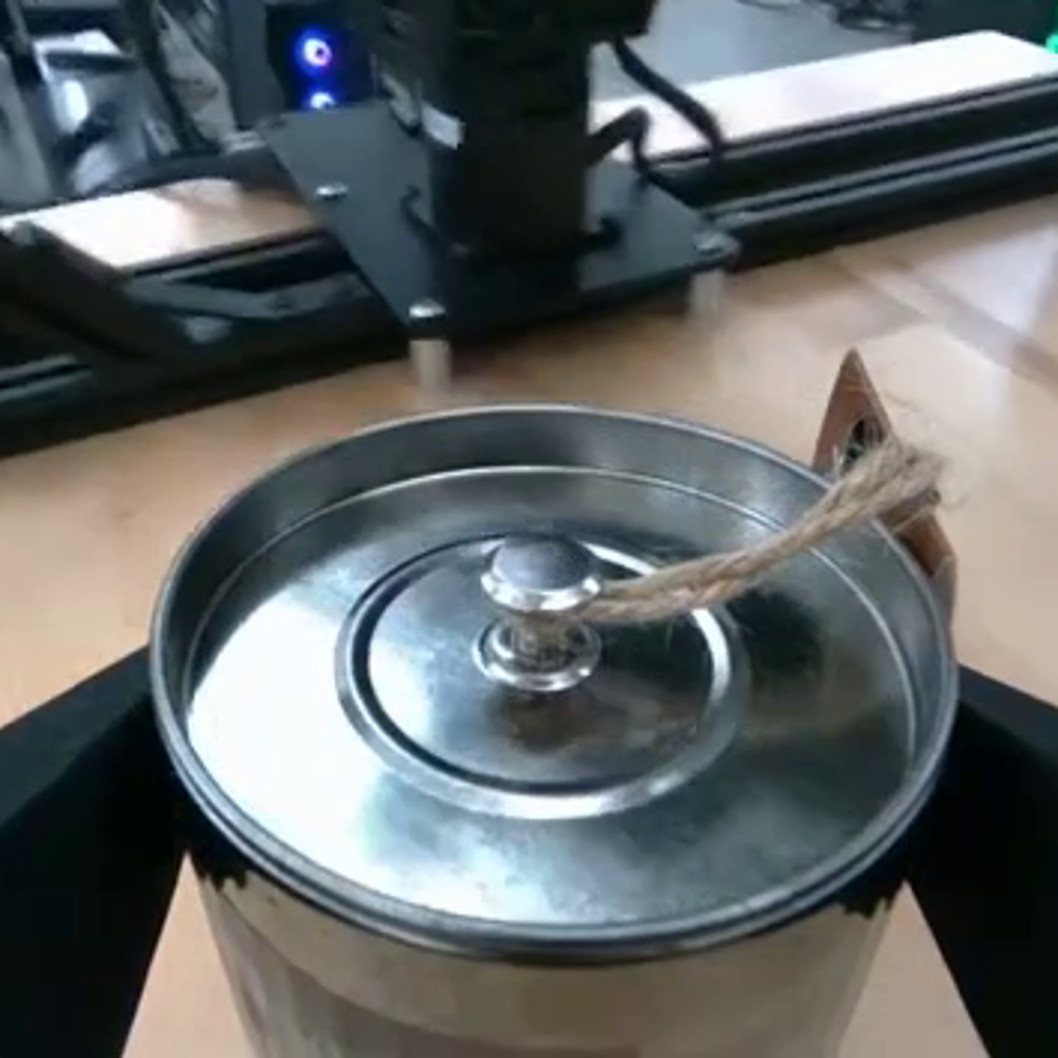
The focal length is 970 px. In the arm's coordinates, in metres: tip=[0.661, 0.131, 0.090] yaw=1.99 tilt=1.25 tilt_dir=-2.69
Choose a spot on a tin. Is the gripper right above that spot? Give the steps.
Tin: pixel (554, 685)
Where the gripper would land: (546, 679)
Error right in the picture ≈ 0.000 m
Error up in the picture ≈ -0.011 m
Picture right, in the arm's axes = (cos(yaw), sin(yaw)) = (cos(1.99), sin(1.99)) = (-0.407, 0.913)
Picture up, in the arm's axes = (-sin(yaw), cos(yaw)) = (-0.913, -0.407)
Move = error right × picture right + error up × picture up = 0.000 × (-0.407, 0.913) + (-0.011) × (-0.913, -0.407) = (0.010, 0.004) m
Target = tip + move = (0.661, 0.131) + (0.010, 0.004) = (0.671, 0.135) m
Length of the move = √(0.010² + 0.004²) = 0.011 m
Lined up (within 0.02 m)? 0.011 < 0.02, so yes
